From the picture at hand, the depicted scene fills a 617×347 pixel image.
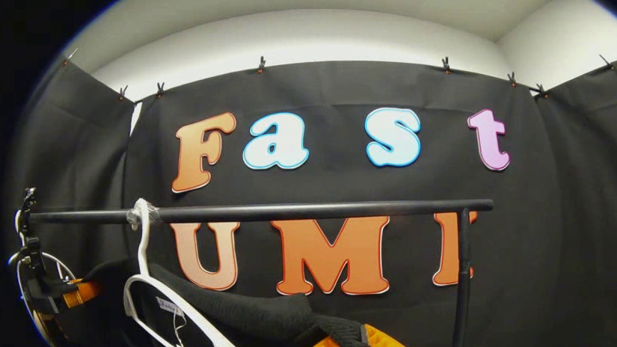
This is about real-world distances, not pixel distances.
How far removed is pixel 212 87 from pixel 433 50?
46.57 inches

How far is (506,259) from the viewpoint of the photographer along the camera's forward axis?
0.620 m

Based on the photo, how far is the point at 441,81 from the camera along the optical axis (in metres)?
0.916

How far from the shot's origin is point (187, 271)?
2.531ft

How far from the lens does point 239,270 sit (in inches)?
29.20

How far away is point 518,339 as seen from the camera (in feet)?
1.577

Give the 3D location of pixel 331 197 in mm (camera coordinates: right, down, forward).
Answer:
(75, 87, 774)

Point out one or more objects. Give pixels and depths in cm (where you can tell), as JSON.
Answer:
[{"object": "hanger", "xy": [170, 318]}, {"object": "rail", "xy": [289, 212], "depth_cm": 25.5}]

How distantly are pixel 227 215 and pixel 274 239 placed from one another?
558mm

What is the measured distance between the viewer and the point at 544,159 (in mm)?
721

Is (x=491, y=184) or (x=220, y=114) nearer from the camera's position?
(x=491, y=184)

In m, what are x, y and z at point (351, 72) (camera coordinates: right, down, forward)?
(0.165, -0.520, 0.971)

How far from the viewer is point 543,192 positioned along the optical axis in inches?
26.48

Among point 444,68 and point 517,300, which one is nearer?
point 517,300

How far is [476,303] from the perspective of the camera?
58.7 cm

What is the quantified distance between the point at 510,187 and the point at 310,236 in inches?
32.37

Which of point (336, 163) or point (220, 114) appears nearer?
point (336, 163)

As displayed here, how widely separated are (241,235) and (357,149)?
1.739 feet
